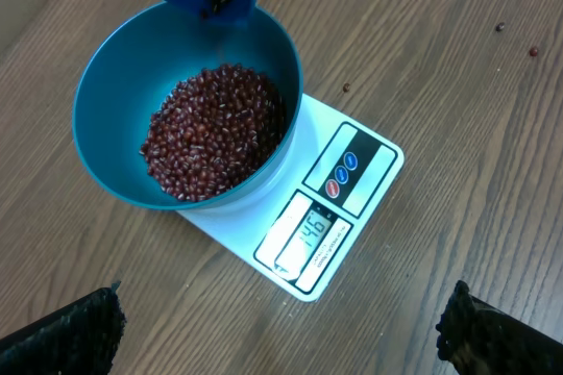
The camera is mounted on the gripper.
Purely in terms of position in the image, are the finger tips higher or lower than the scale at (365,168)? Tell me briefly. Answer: In the image, the finger tips appear lower than the scale at (365,168).
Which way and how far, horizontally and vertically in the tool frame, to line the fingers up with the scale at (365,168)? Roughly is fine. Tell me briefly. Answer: It's 7 centimetres right and 4 centimetres down.
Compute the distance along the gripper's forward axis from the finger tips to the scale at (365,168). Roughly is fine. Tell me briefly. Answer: Something like 19 centimetres.
